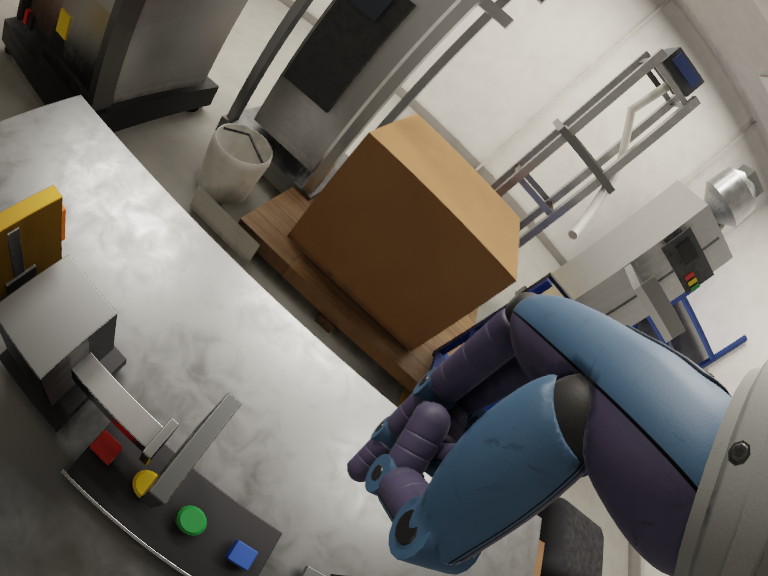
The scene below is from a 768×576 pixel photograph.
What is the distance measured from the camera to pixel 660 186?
14.794ft

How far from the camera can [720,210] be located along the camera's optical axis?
2.03 m

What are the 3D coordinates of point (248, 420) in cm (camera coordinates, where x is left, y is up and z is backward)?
(21.4, -20.9, -54.6)

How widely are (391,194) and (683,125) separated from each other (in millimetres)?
5264

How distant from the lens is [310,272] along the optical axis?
1.87 meters

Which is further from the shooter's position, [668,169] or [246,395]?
[668,169]

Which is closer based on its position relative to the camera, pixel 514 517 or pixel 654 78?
pixel 514 517

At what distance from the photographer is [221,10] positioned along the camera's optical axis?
1.56 m

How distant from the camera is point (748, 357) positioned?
2.93 meters

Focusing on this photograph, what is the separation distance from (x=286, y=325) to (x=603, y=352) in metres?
0.67

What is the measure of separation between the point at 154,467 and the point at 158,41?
196.3cm

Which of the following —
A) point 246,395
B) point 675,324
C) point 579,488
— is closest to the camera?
point 246,395

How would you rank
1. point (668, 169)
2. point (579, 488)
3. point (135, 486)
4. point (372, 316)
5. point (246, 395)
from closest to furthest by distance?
point (135, 486) < point (246, 395) < point (372, 316) < point (579, 488) < point (668, 169)

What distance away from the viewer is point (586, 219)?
89.00 inches

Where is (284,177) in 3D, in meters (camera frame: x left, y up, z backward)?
(0.592, 0.657, -2.134)

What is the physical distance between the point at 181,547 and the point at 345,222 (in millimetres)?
1526

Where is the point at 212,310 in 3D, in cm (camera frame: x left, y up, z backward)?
(29.7, -3.9, -60.9)

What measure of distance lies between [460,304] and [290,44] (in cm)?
401.8

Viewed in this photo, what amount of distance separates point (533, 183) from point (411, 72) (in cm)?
162.9

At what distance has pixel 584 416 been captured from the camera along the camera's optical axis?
0.235ft

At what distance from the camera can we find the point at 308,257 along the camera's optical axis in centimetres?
191.8

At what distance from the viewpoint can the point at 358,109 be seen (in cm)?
192.4

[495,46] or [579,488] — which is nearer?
[579,488]
